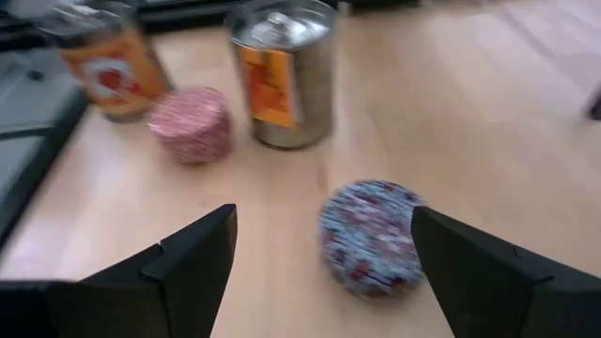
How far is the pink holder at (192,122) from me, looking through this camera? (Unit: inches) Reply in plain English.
The distance from the camera to the pink holder at (192,122) is 8.9 inches.

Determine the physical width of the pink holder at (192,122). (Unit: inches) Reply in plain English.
The width of the pink holder at (192,122) is 2.3 inches.

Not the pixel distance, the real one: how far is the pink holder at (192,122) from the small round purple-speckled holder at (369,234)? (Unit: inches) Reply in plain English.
The vector from the pink holder at (192,122) to the small round purple-speckled holder at (369,234) has a length of 6.0 inches.

